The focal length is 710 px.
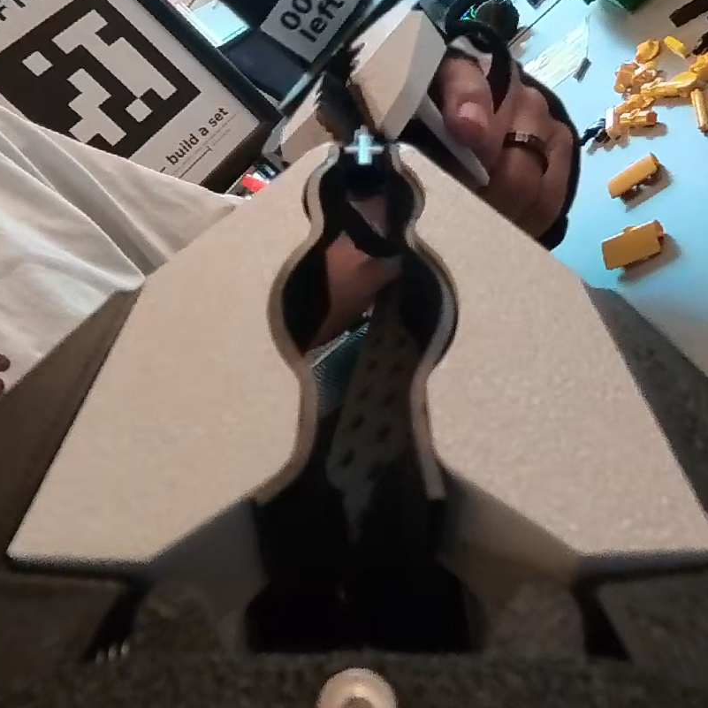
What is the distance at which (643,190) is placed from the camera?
31.2 centimetres

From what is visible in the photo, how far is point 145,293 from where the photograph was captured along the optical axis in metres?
0.10

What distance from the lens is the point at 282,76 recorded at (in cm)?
144.1

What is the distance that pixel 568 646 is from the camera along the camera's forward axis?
0.202 ft

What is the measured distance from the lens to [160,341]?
0.09 m

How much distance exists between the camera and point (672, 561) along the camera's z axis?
67 millimetres

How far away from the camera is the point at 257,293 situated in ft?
0.31

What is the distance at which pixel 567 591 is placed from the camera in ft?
0.22

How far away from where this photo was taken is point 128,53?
2.274 feet
